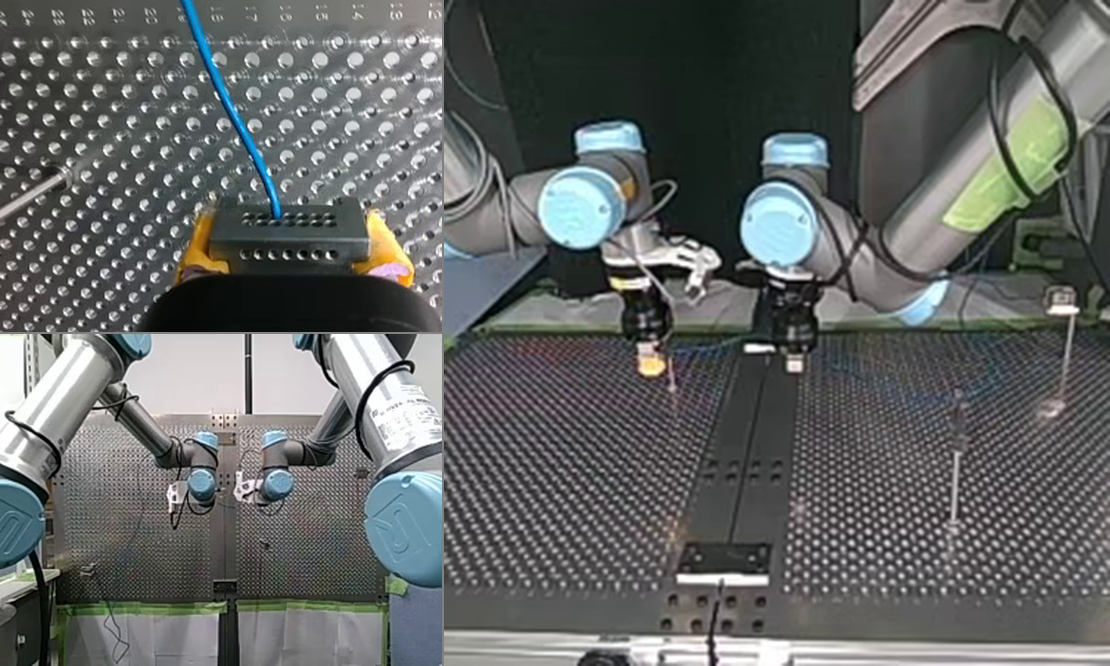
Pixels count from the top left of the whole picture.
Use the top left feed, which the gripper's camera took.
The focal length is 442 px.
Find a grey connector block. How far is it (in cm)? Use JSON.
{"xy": [292, 247], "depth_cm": 12.0}
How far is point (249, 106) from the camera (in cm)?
27.2
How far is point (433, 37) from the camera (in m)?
0.242
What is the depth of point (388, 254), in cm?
12.3
